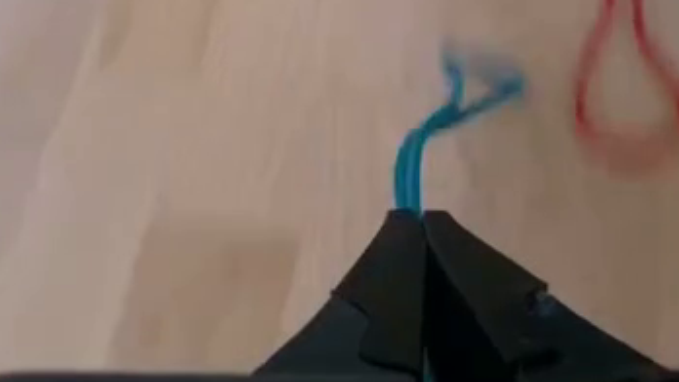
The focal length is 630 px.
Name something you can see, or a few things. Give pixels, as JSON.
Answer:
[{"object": "thin blue band", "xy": [439, 125]}]

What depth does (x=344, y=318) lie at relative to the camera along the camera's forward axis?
0.07 meters

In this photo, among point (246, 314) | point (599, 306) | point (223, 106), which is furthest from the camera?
point (223, 106)

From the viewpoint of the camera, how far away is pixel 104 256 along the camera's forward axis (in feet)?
0.62

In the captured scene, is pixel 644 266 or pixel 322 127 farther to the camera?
pixel 322 127

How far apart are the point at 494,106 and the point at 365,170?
0.133 feet

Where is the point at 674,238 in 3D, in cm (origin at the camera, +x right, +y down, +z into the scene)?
(8.1, 1.2, 15.1)

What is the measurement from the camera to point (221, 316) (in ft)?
0.57

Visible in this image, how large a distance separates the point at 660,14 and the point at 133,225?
164 millimetres

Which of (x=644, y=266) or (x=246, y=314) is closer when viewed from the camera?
(x=644, y=266)

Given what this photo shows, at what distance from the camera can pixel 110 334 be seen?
0.589ft

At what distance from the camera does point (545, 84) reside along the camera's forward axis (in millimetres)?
174

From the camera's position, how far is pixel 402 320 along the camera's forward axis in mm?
69

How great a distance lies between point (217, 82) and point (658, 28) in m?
0.13

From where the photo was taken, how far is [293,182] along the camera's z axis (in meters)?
0.18

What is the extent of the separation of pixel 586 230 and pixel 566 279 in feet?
0.04

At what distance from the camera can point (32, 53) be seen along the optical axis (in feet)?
0.74

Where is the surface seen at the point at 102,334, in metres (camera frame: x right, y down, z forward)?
(-0.065, 0.039, 0.180)
